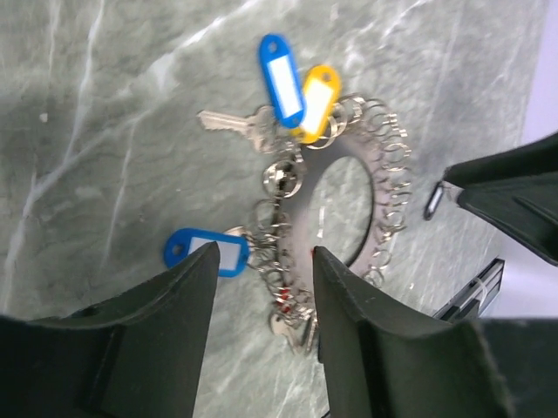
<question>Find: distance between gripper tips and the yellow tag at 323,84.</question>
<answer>~11 cm</answer>
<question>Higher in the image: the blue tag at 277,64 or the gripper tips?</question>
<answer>The blue tag at 277,64</answer>
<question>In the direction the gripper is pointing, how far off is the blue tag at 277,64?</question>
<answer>~9 cm</answer>
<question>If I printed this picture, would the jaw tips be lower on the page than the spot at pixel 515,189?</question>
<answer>Yes</answer>
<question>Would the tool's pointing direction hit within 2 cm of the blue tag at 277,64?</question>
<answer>No</answer>
